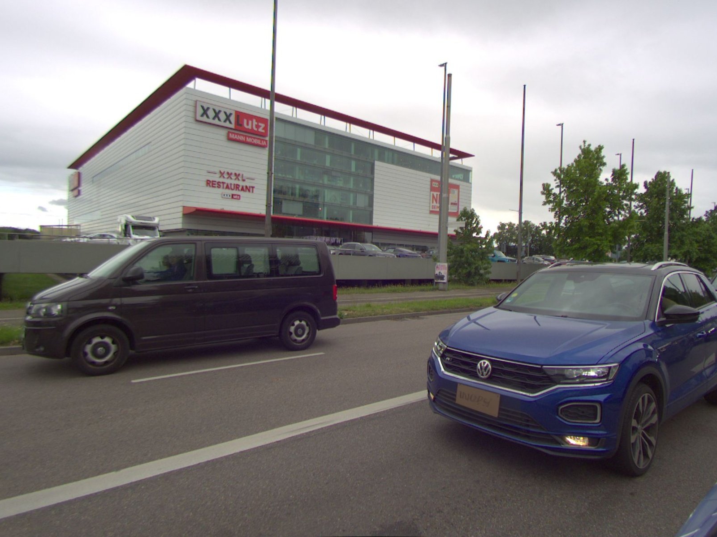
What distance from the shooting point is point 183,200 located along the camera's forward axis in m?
70.1

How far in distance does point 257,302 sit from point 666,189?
47.7 metres

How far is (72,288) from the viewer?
6.15 metres

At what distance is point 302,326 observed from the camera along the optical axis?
7.90 metres

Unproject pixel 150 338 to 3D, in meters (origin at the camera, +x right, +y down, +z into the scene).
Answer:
(-3.00, 0.97, 6.56)

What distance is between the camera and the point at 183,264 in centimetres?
721

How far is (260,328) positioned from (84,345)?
243 cm

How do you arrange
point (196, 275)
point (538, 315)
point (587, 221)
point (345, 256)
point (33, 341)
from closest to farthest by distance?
point (538, 315) < point (33, 341) < point (196, 275) < point (345, 256) < point (587, 221)

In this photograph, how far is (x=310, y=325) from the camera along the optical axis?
8.03 meters

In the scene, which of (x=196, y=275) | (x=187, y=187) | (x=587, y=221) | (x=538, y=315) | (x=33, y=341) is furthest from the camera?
(x=187, y=187)

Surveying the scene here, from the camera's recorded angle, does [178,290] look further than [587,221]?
No

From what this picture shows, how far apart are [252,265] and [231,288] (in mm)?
650

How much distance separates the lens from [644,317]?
3573 mm

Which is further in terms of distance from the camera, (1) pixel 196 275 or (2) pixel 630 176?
(2) pixel 630 176

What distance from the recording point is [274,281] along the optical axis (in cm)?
754

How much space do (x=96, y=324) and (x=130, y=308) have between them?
0.45 metres

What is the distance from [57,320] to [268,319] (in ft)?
9.48

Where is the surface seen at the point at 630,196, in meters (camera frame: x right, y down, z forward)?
(20.66, -5.30, 33.04)

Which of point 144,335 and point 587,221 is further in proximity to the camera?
point 587,221

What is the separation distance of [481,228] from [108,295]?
20.4 m

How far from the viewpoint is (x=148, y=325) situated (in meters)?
6.49

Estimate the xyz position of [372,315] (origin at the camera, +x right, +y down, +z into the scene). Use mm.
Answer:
(386, 1218, 11999)

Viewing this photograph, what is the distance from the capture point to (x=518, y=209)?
24806 mm
